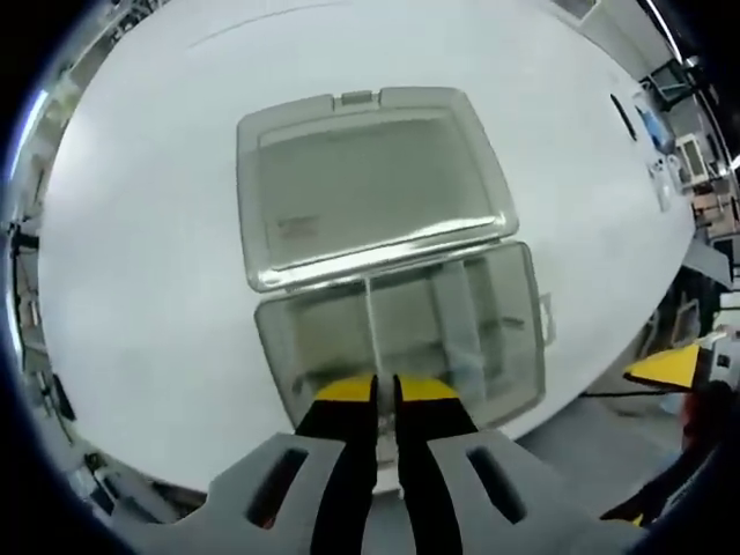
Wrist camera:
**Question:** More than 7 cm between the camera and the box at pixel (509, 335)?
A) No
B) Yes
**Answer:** B) Yes

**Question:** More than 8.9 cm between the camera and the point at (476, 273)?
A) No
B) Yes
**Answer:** B) Yes

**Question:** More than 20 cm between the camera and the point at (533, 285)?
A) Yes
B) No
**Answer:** B) No

